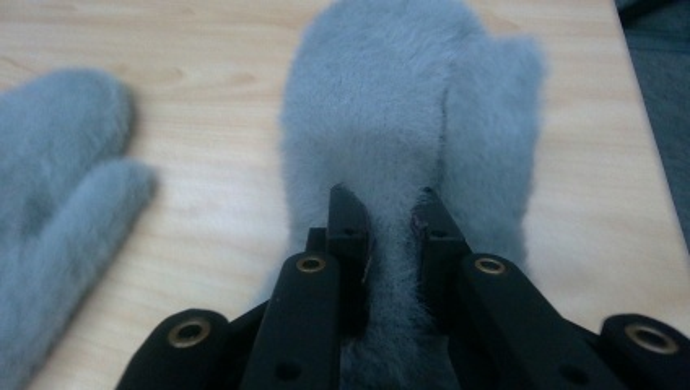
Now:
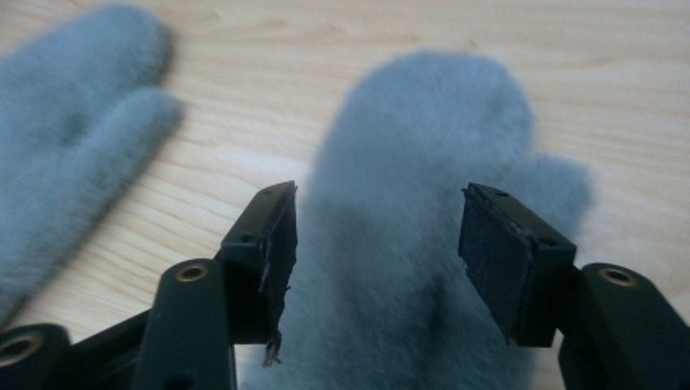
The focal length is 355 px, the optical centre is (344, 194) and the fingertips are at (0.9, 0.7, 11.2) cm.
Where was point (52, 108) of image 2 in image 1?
[8, 191]
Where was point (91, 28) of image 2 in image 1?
[43, 95]
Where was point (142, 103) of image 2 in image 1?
[111, 175]
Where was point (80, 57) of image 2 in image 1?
[32, 129]
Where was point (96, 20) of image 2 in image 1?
[47, 85]
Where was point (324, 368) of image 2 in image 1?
out of view
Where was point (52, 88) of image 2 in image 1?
[5, 169]
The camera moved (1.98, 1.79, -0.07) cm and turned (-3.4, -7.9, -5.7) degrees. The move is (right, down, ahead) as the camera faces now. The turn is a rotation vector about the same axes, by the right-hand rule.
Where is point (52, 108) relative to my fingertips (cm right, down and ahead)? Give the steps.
Same point in image 1: (8, 191)
Lens distortion: small
Without the rotation = (8, 191) rotated by (3.4, 7.9, 5.7) degrees = (92, 144)
Shift in x = 92 - 52 = 40 px
Pixels from centre = 92 - 344 = -252 px
Depth = (focal length * move right - pixels from centre * move ahead) / shift = (355 * 1.98 - (-252) * (-0.07)) / 40 = (702.9 - 17.64) / 40 = 685.26 / 40 = 17.1 cm
Right of the camera = (x - centre x) * depth / focal length = (52 - 344) * 17.1 / 355 = -14.1 cm
Down from the camera = (y - centre y) * depth / focal length = (108 - 194) * 17.1 / 355 = -4.1 cm
From the fingertips = (right, down, depth) - fingertips = (-14.1, -4.1, 17.1) - (0.9, 0.7, 11.2) = (-15.0, -4.8, 5.9) cm
If I closed now, would that point be between the fingertips? no
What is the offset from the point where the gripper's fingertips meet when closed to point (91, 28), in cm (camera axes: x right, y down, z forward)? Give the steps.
Same point in image 1: (43, 95)
Lens distortion: small
Without the rotation = (43, 95) rotated by (3.4, 7.9, 5.7) degrees = (125, 58)
Shift in x = 125 - 91 = 34 px
Pixels from centre = 125 - 344 = -219 px
Depth = (focal length * move right - pixels from centre * move ahead) / shift = (355 * 1.98 - (-219) * (-0.07)) / 34 = (702.9 - 15.33) / 34 = 687.57 / 34 = 20.2 cm
Right of the camera: about -14.5 cm
Down from the camera: about -9.6 cm
From the fingertips = (right, down, depth) - fingertips = (-14.5, -9.6, 20.2) - (0.9, 0.7, 11.2) = (-15.4, -10.3, 9.0) cm
If I closed now, would that point be between the fingertips? no
